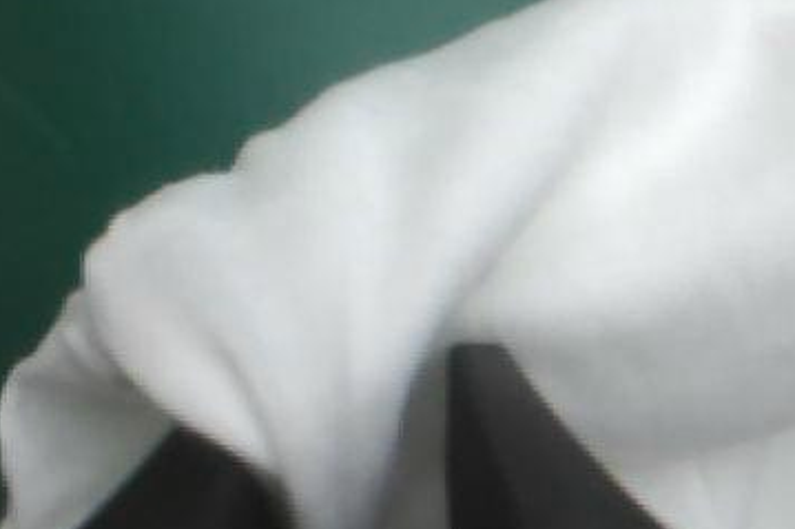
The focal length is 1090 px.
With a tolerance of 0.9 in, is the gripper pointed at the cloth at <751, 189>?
No.

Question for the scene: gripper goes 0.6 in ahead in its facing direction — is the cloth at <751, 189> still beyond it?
Yes.

